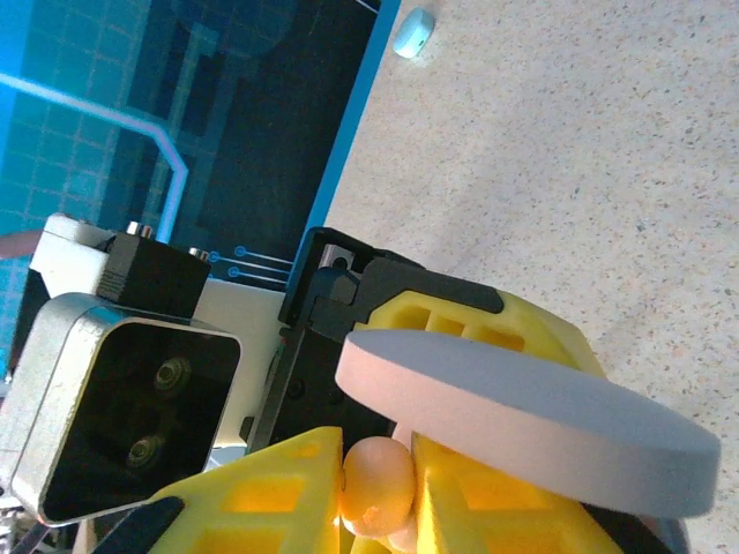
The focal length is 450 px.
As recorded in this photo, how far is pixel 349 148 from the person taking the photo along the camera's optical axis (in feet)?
2.308

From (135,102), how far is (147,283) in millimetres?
609

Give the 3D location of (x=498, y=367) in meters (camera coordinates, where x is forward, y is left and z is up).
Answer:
(0.068, -0.019, -0.013)

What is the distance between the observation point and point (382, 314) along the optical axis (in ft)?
0.385

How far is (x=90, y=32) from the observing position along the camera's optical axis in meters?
0.549

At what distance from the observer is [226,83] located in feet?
2.116

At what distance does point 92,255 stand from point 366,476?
0.266ft

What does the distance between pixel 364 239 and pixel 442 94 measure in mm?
207

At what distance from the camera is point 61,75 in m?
0.549

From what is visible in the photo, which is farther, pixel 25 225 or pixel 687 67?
pixel 25 225

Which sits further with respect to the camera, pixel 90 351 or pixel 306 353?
pixel 306 353

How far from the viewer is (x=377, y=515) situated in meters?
0.080

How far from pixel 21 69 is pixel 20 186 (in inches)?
5.43

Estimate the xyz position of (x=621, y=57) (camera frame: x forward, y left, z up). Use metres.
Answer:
(0.366, -0.205, 0.184)

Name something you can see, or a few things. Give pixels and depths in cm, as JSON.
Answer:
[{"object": "pink earbud", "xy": [379, 485], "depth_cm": 8.1}]

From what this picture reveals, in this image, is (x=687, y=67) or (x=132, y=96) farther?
(x=132, y=96)

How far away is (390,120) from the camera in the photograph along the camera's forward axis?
61.7 cm

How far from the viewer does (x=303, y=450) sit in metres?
0.079
